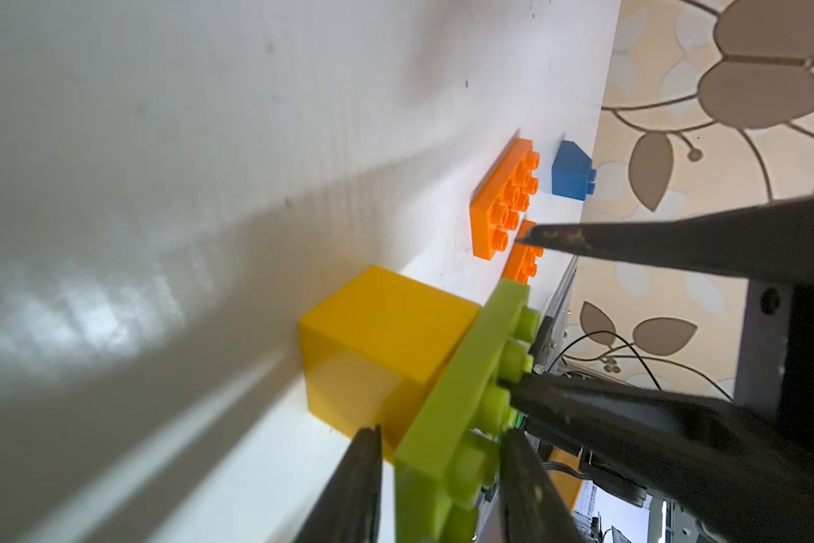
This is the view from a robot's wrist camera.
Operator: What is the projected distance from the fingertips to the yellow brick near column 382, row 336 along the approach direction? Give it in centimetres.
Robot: 1.2
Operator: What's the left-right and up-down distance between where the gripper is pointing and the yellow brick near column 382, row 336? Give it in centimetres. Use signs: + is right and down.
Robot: -1.5, -2.3
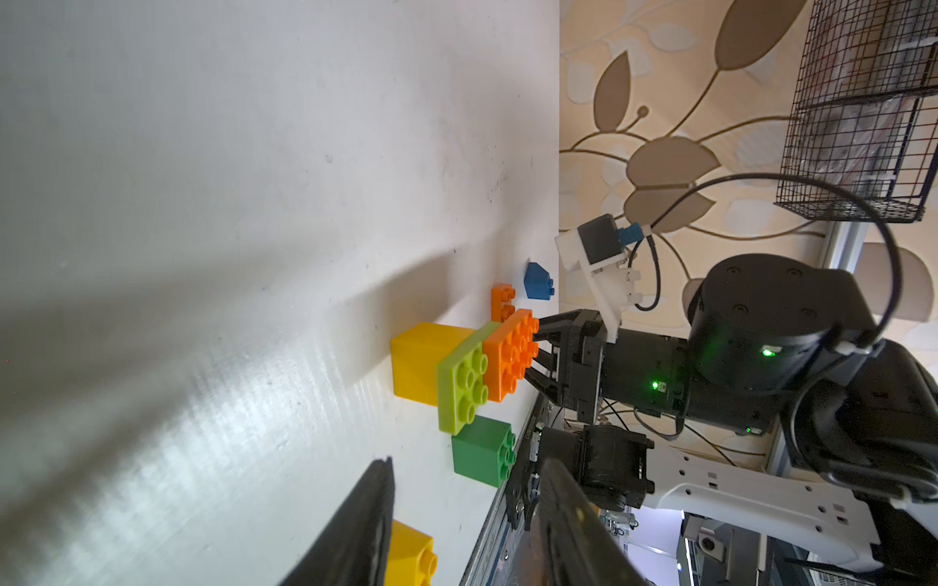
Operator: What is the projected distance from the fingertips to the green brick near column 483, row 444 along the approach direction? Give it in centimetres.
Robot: 10.7
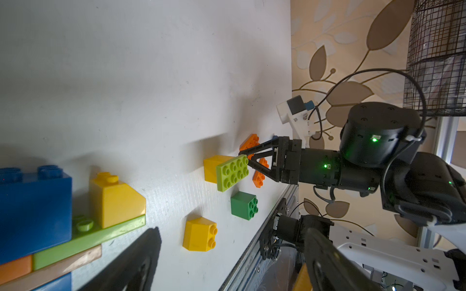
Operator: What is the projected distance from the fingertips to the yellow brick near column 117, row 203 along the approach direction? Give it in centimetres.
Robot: 2.9
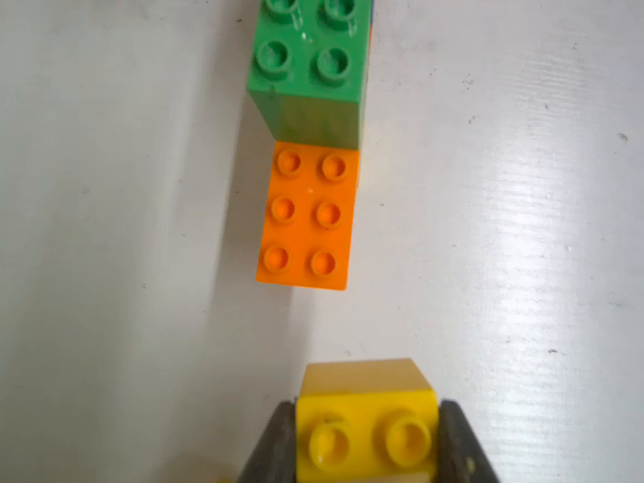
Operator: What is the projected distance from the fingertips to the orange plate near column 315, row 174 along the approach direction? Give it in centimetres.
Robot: 6.1
